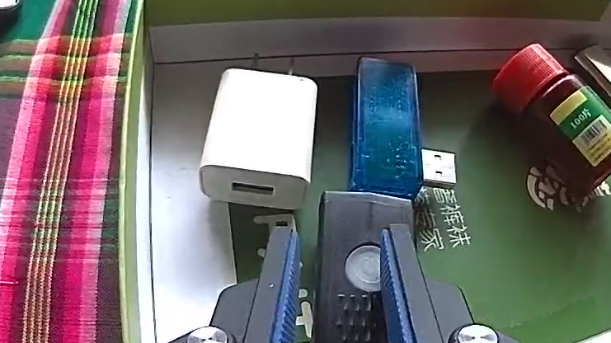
### In which direction, leftward or rightward from the camera, would a sideways sweep of the red-capped brown bottle @ [571, 119] bring it into contact with the white charger? Answer in JSON.
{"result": "leftward"}

### If a tool must reach the red-capped brown bottle @ [571, 119] from the side facing the white charger, is that right or left, from the camera's view? Answer in JSON.
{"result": "left"}

